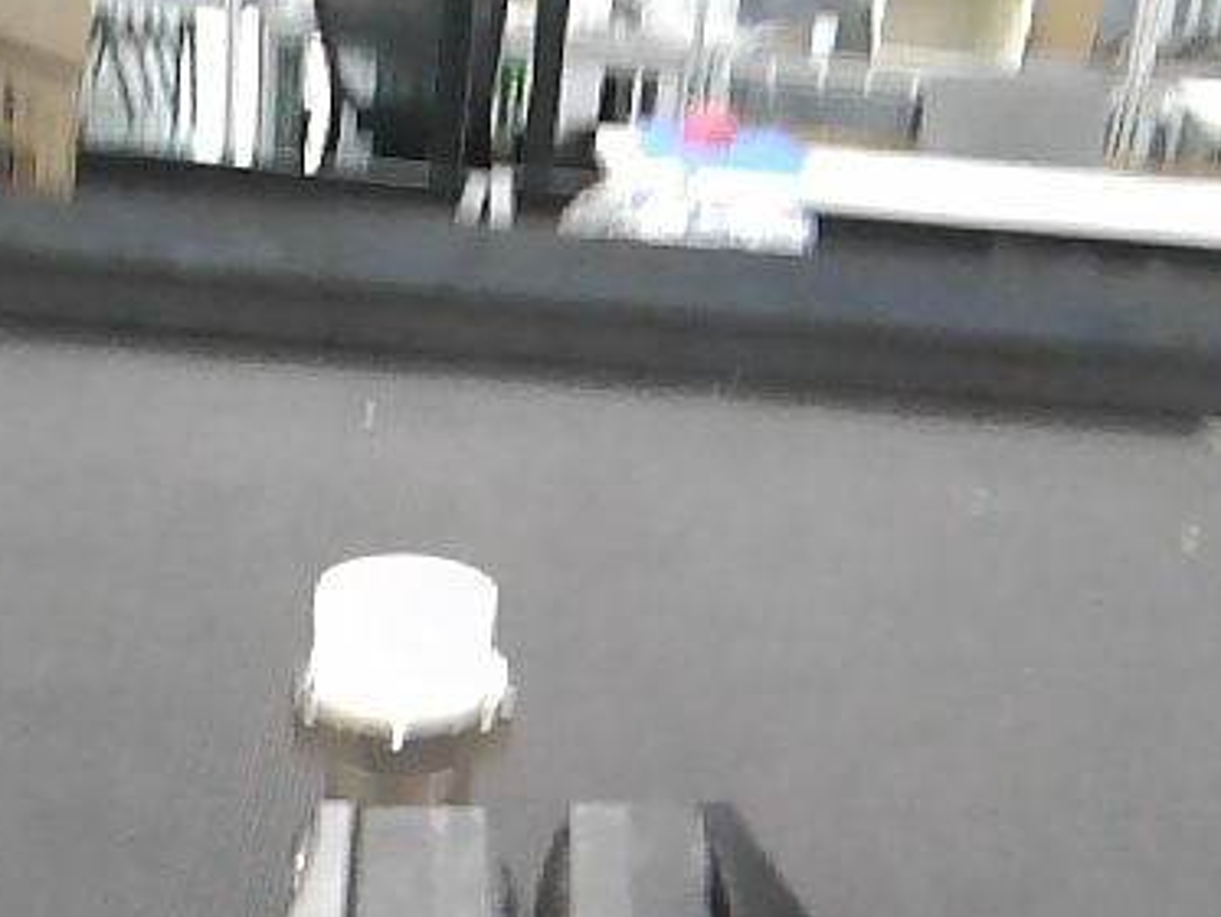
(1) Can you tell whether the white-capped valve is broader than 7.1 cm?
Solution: No.
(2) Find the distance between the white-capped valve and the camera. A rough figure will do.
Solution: In this image, the depth of the white-capped valve is roughly 35 cm.
